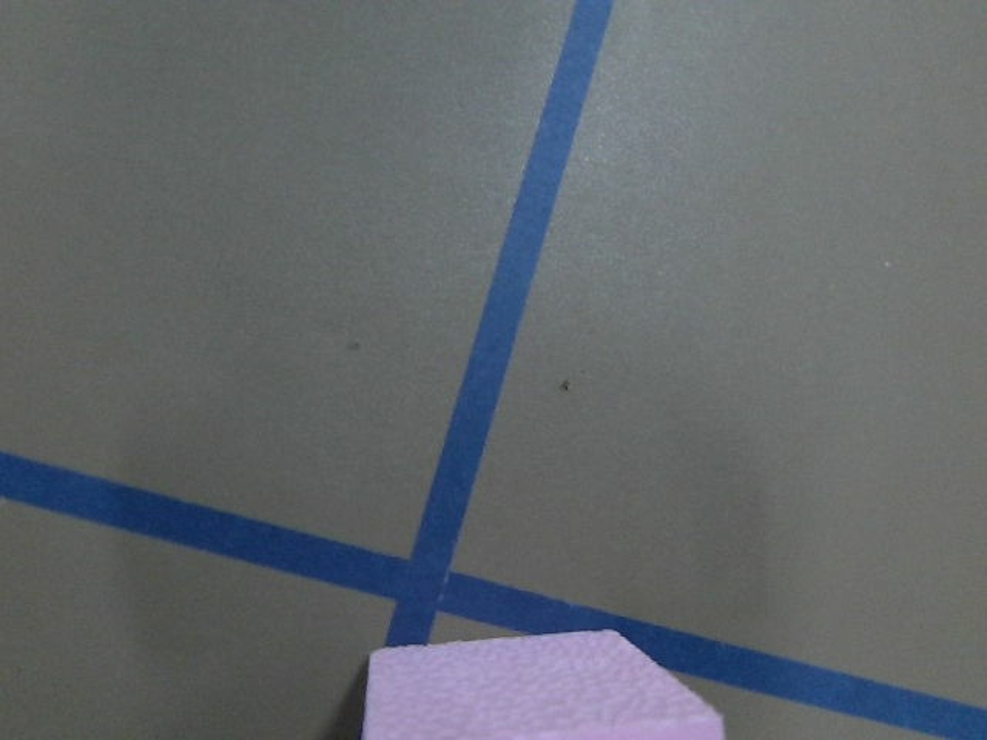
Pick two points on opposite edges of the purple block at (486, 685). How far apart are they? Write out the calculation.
Physical span ≈ 6.2 cm
Edges: (369, 685), (682, 685)
Span in pixels = 682 − 369 = 313 px
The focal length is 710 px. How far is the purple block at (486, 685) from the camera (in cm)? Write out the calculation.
Distance from the camera = focal length × physical span ÷ span in pixels = 710 × 6.2 ÷ 313 = 14.1 cm
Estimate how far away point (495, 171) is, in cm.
18.6
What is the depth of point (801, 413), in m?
0.193
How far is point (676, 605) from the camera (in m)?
0.182
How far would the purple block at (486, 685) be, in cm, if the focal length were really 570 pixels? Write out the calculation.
Distance from the camera = focal length × physical span ÷ span in pixels = 570 × 6.2 ÷ 313 = 11.3 cm
